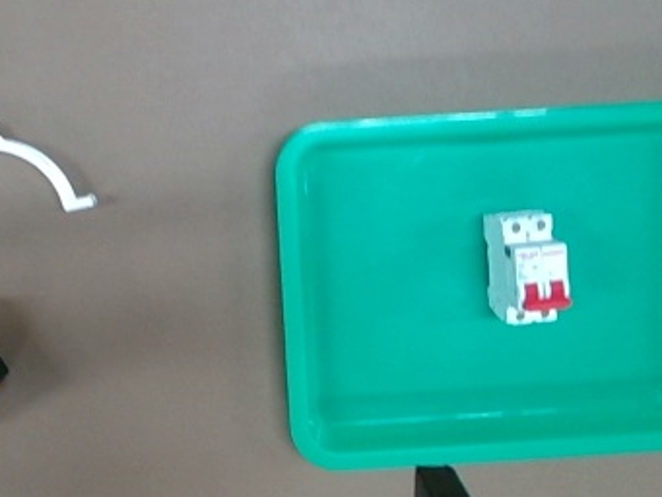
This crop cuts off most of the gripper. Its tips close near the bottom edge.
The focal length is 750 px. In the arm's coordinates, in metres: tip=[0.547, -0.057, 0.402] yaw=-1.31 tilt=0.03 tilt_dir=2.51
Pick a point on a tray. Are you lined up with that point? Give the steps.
Tray: pixel (354, 381)
Spot straight below the gripper: (235, 216)
Error right in the image ≈ 0.091 m
Error up in the image ≈ -0.132 m
Image right, in the arm's axes = (cos(yaw), sin(yaw)) = (cos(-1.31), sin(-1.31)) = (0.258, -0.966)
Image up, in the arm's axes = (-sin(yaw), cos(yaw)) = (0.966, 0.258)
Move = error right × image right + error up × image up = 0.091 × (0.258, -0.966) + (-0.132) × (0.966, 0.258) = (-0.104, -0.122) m
New position = tip + move = (0.547, -0.057) + (-0.104, -0.122) = (0.443, -0.179) m
Distance to move = √((-0.104)² + (-0.122)²) = 0.160 m
Lined up (within 0.02 m)? 0.160 ≥ 0.02, so no
